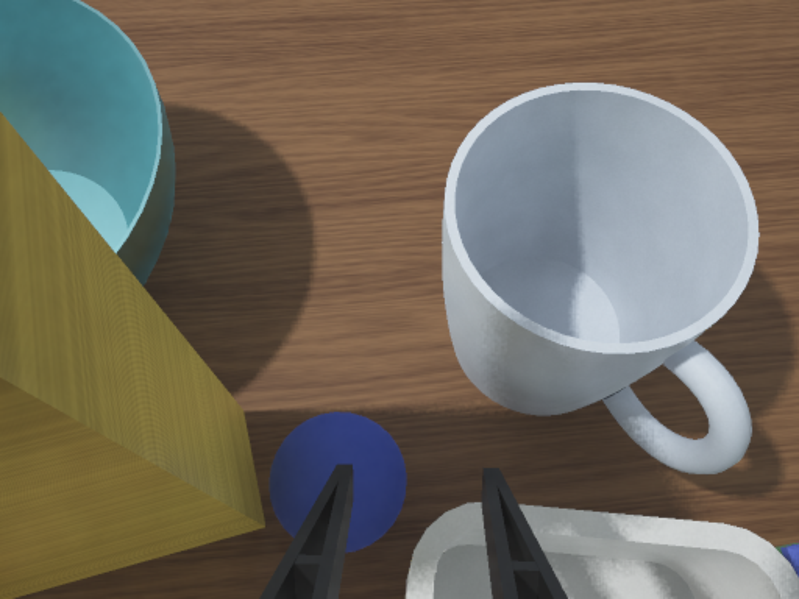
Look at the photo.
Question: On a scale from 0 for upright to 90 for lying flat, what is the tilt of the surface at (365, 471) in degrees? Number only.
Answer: 64

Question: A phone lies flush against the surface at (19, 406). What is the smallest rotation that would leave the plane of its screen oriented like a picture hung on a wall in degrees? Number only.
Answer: 0

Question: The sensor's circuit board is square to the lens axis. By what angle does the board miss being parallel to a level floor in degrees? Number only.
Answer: 23

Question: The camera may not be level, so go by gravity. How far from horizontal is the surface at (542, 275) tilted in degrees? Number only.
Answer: 0

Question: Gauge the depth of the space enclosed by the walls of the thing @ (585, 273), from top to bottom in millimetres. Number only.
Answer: 88

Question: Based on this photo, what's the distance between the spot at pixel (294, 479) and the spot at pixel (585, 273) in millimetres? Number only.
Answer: 136

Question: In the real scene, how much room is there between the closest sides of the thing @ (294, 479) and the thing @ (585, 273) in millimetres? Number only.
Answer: 34

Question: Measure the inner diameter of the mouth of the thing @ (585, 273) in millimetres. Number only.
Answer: 74

